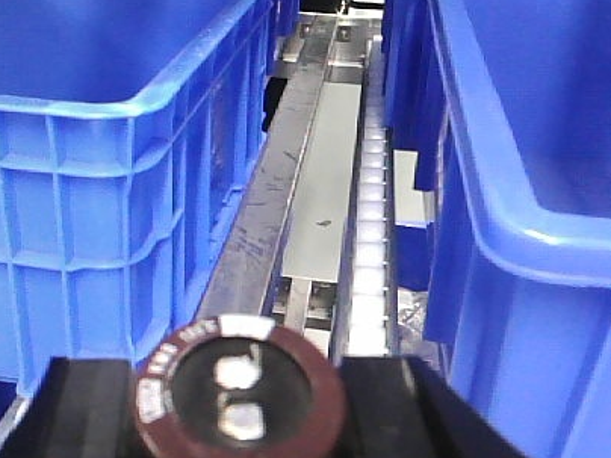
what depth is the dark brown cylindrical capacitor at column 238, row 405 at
9.8 cm
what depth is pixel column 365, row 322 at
49.0 cm
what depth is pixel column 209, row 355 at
10.5 cm
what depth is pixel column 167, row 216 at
36.3 cm
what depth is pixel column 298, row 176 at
59.7 cm
